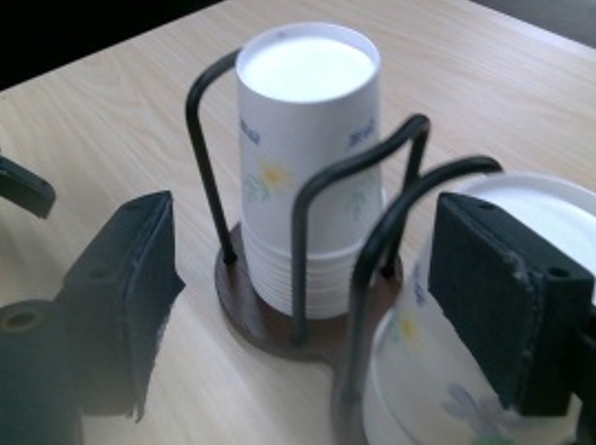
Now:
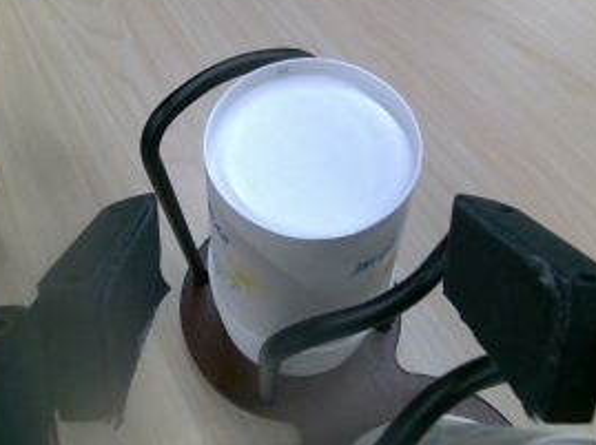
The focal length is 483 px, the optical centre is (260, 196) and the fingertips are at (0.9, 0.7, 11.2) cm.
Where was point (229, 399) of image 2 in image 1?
[265, 350]
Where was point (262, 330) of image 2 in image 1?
[288, 243]
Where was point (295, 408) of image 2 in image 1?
[325, 344]
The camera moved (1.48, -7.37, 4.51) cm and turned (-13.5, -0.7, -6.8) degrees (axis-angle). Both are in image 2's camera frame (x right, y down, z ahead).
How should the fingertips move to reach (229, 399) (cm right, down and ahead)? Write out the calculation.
Same point in image 1: (265, 350)
Lens distortion: small
Without the rotation = (265, 350) rotated by (13.5, 0.7, 6.8) degrees = (260, 231)
Parallax in y = 231 - 399 = -168 px
Pixels from centre = 231 - 196 = 35 px
Depth = (focal length · move down - pixels from centre · move ahead) / parallax = (483 · (-7.37) - 35 · 4.51) / (-168) = (-3559.71 - 157.85) / (-168) = -3717.56 / (-168) = 22.1 cm
Right of the camera = (x - centre x) · depth / focal length = (229 - 260) · 22.1 / 483 = -1.4 cm
Down from the camera = (y - centre y) · depth / focal length = (399 - 196) · 22.1 / 483 = 9.3 cm
From the fingertips = (right, down, depth) - fingertips = (-1.4, 9.3, 22.1) - (0.9, 0.7, 11.2) = (-2.3, 8.6, 10.9) cm
If I closed now, would that point be between the fingertips? no
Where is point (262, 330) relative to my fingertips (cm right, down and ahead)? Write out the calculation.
Same point in image 1: (288, 243)
Lens distortion: small
Without the rotation = (288, 243) rotated by (13.5, 0.7, 6.8) degrees = (295, 132)
Parallax in y = 132 - 330 = -198 px
Pixels from centre = 132 - 196 = -64 px
Depth = (focal length · move down - pixels from centre · move ahead) / parallax = (483 · (-7.37) - (-64) · 4.51) / (-198) = (-3559.71 - (-288.64)) / (-198) = -3271.07 / (-198) = 16.5 cm
Right of the camera = (x - centre x) · depth / focal length = (262 - 260) · 16.5 / 483 = 0.1 cm
Down from the camera = (y - centre y) · depth / focal length = (330 - 196) · 16.5 / 483 = 4.6 cm
From the fingertips = (right, down, depth) - fingertips = (0.1, 4.6, 16.5) - (0.9, 0.7, 11.2) = (-0.8, 3.9, 5.3) cm
If I closed now, would that point be between the fingertips? no
